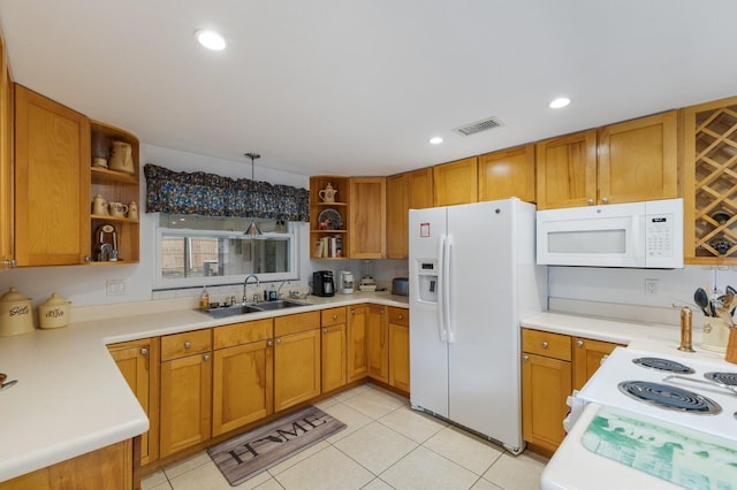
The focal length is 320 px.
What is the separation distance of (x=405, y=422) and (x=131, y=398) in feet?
6.79

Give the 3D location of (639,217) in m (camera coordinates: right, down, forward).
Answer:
(1.66, -0.17, 1.98)

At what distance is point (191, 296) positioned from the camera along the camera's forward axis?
274 centimetres

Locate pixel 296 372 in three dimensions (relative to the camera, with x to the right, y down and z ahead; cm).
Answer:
(-60, 106, 271)

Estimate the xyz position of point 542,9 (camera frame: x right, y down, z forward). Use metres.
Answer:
(0.62, -0.83, 1.15)

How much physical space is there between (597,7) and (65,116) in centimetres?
262

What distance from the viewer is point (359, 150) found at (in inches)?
107

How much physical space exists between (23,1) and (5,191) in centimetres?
69

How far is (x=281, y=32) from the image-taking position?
1.26 metres

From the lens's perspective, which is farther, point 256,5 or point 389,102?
point 389,102

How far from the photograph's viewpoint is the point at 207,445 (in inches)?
89.7

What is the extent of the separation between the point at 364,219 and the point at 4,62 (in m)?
2.72

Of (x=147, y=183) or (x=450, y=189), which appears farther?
(x=450, y=189)

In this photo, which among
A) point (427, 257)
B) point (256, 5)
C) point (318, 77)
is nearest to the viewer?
point (256, 5)

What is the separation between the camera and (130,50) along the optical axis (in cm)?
135

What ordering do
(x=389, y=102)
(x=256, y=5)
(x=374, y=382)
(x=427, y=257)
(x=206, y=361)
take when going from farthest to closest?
(x=374, y=382) → (x=427, y=257) → (x=206, y=361) → (x=389, y=102) → (x=256, y=5)

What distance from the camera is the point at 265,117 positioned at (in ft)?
6.71

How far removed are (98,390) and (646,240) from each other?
2815 millimetres

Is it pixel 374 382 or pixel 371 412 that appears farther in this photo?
pixel 374 382

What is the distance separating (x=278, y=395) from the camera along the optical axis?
2.58 meters

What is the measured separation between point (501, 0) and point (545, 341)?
6.33 ft

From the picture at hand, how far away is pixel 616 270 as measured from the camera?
2359 millimetres

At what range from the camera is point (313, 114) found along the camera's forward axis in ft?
6.57
